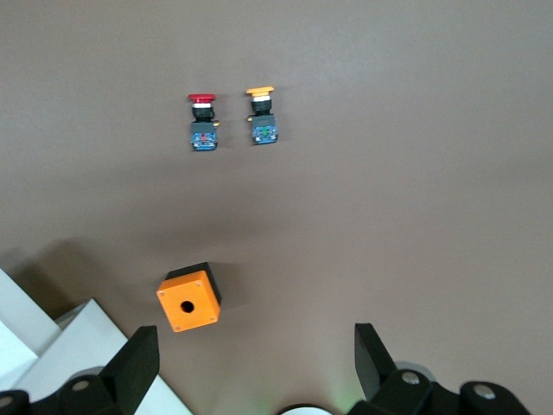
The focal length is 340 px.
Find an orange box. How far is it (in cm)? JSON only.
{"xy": [188, 296], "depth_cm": 50.5}
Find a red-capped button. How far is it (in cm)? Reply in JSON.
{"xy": [200, 98], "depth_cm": 45.6}
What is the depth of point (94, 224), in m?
0.532
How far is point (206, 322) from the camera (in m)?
0.520
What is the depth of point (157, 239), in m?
0.544
